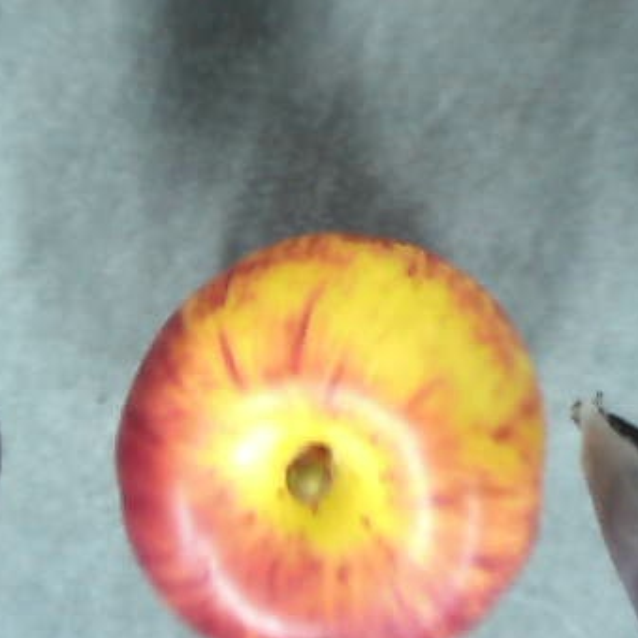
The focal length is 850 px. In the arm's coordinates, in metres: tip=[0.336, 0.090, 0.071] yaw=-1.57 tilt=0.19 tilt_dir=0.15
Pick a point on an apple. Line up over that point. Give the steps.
Apple: at (330, 452)
Spot straight below the gripper: (302, 430)
Error right in the picture ≈ 0.005 m
Error up in the picture ≈ 0.000 m
Picture right, in the arm's axes = (cos(yaw), sin(yaw)) = (cos(-1.57), sin(-1.57)) = (0.001, -1.000)
Picture up, in the arm's axes = (-sin(yaw), cos(yaw)) = (1.000, 0.001)
Move = error right * picture right + error up * picture up = 0.005 * (0.001, -1.000) + 0.000 * (1.000, 0.001) = (0.000, -0.005) m
Target = tip + move = (0.336, 0.090) + (0.000, -0.005) = (0.336, 0.085) m
Distance to move = sqrt(0.000^2 + (-0.005)^2) = 0.005 m
Lined up to begin with (within 0.02 m)? 0.005 < 0.02, so yes
